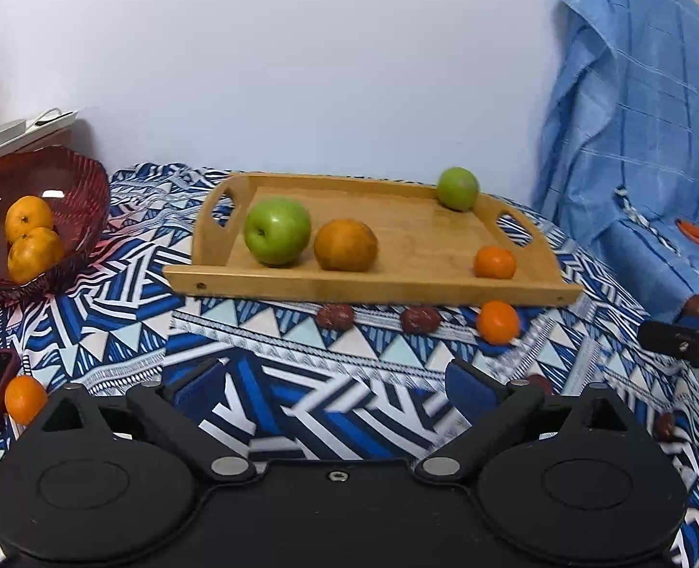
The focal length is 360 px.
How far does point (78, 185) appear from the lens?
12.71 inches

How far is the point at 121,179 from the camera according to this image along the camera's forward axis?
550mm

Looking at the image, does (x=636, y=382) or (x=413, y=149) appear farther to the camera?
(x=413, y=149)

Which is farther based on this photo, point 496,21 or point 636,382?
point 496,21

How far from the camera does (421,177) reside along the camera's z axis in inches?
26.57

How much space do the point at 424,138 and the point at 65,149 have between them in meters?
0.59

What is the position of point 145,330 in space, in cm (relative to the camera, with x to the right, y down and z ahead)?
(-15.2, 3.6, 23.8)

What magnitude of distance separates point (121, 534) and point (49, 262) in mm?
330

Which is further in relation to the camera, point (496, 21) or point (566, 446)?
point (496, 21)

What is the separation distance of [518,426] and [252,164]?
0.64 m

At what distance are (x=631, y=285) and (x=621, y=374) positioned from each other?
1.067 feet

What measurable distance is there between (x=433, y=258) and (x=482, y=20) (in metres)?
0.51

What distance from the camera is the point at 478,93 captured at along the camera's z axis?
58.5 cm

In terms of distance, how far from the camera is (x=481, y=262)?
12.04 inches

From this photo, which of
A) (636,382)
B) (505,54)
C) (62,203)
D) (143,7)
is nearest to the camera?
(636,382)

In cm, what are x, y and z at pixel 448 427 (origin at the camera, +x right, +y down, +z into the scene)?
(6.1, 8.8, 20.4)

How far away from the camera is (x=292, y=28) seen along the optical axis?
48.8 cm

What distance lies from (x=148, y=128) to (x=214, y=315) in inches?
19.72

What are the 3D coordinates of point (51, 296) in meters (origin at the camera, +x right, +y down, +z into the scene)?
(-0.284, 0.014, 0.257)

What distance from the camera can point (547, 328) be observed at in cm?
29.0

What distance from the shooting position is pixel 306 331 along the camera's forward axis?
258mm

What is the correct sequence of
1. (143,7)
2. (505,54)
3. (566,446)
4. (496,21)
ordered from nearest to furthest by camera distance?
1. (566,446)
2. (143,7)
3. (496,21)
4. (505,54)

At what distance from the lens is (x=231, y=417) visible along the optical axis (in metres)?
0.19
